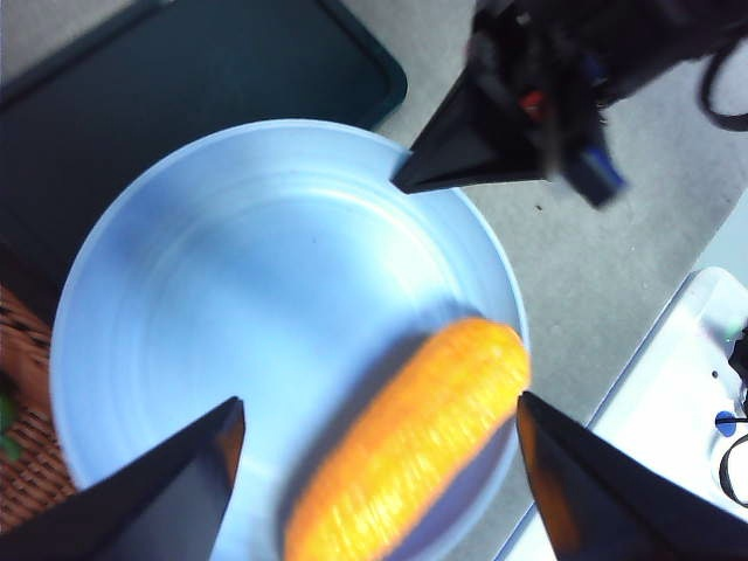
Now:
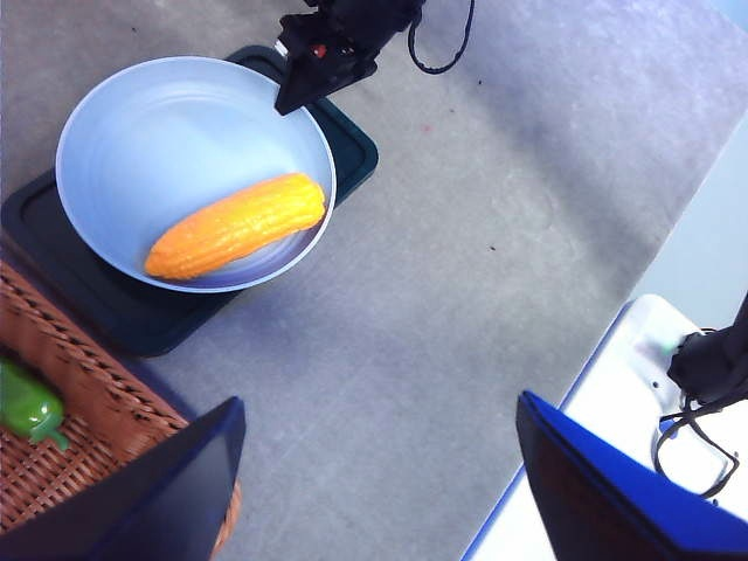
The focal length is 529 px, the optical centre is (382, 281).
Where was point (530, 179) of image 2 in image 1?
hidden
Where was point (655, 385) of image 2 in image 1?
[714, 374]
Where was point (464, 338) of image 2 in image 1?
hidden
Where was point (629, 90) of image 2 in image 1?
hidden
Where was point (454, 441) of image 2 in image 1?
hidden
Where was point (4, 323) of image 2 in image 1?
out of view
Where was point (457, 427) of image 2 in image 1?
hidden
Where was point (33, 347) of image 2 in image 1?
out of view
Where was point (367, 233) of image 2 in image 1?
hidden
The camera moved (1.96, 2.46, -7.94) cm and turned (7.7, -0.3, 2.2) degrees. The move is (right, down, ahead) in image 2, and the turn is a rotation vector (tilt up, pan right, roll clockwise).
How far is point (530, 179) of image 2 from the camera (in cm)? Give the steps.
In image 1: hidden, so can't triangulate
Depth by eye: about 53.9 cm
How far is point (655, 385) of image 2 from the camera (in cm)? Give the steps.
In image 1: (714, 374)
Lens distortion: small
With the camera's turn undone = (714, 374) rotated by (-7.7, 0.3, -2.2) degrees = (733, 436)
Parallax in x = 733 - 655 = 78 px
Pixels from centre = 733 - 382 = 351 px
Depth = (focal length * move right - pixels from centre * move ahead) / parallax = (529 * 1.96 - 351 * (-7.94)) / 78 = (1036.84 - (-2786.94)) / 78 = 3823.78 / 78 = 49.0 cm
